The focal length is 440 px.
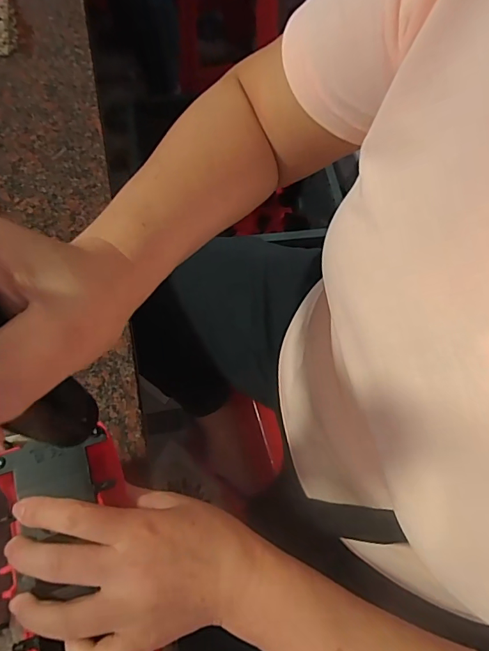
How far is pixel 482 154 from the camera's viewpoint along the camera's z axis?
18.1cm

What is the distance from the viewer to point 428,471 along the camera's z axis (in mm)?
209

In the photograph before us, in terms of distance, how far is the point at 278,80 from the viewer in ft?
0.926

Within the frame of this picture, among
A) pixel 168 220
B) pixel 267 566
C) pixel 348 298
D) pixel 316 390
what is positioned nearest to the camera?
pixel 168 220

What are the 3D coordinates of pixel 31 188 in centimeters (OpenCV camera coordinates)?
(-24.8, -16.0, 47.7)

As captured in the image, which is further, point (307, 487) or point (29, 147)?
point (29, 147)

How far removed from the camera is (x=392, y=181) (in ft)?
0.700

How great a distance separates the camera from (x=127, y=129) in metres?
1.395

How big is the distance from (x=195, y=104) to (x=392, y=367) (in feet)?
0.712

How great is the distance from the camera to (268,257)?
1.850ft

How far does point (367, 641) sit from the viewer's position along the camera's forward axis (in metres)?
0.258

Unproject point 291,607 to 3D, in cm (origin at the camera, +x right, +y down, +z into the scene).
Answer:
(2.5, 16.2, 26.7)

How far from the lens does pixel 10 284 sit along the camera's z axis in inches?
5.02

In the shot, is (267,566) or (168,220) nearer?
(168,220)

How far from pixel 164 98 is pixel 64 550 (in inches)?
40.26

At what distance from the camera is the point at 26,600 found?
24.6 centimetres

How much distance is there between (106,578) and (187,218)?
20.2cm

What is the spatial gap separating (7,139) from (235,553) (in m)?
0.520

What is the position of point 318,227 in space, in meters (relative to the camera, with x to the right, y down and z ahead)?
(0.143, -0.201, 0.890)

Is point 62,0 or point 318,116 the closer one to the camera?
point 318,116

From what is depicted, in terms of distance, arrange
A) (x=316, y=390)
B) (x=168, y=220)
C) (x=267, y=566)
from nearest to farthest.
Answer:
(x=168, y=220) → (x=267, y=566) → (x=316, y=390)

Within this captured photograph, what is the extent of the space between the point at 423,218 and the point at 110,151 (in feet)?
4.501

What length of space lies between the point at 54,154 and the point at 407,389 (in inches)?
19.00
